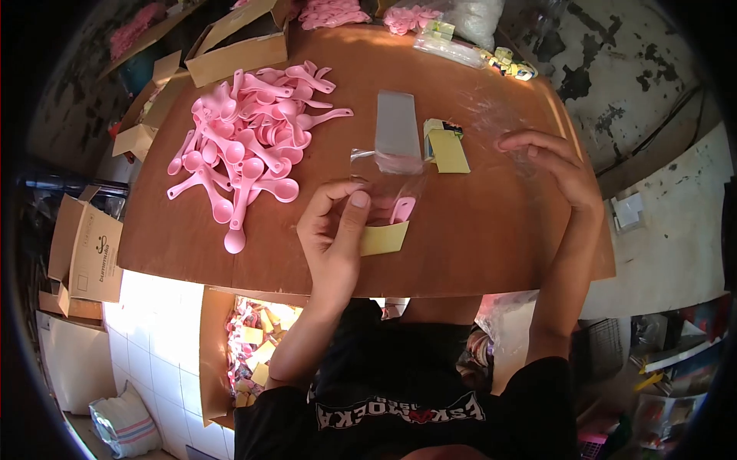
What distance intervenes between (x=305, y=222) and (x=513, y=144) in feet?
0.779

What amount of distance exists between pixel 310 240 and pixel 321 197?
0.039 m

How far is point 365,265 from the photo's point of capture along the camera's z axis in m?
0.321

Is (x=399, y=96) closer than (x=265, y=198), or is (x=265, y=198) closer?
(x=265, y=198)

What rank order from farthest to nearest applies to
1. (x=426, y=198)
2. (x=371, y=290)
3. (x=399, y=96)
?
(x=399, y=96), (x=426, y=198), (x=371, y=290)

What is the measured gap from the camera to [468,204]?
0.373m

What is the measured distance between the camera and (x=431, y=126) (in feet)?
1.220

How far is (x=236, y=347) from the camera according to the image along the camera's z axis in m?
0.790

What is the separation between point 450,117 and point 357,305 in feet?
1.658

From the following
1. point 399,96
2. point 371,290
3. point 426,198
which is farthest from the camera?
point 399,96

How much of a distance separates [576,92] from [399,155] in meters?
1.525

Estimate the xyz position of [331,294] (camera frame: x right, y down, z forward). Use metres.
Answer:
(-0.043, 0.052, 0.209)

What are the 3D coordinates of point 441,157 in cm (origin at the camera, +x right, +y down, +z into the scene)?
(10.5, -13.2, 37.1)

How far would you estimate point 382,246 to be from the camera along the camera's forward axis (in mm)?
287

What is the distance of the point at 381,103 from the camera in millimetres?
415

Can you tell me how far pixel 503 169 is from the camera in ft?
1.341

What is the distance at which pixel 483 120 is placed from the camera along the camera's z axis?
0.449 metres

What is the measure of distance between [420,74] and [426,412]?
0.663 metres

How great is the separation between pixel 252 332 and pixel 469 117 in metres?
1.007

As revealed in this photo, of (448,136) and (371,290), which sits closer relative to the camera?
(371,290)

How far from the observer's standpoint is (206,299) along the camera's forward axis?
649 mm

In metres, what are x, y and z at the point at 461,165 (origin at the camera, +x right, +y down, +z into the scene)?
(0.140, -0.120, 0.373)
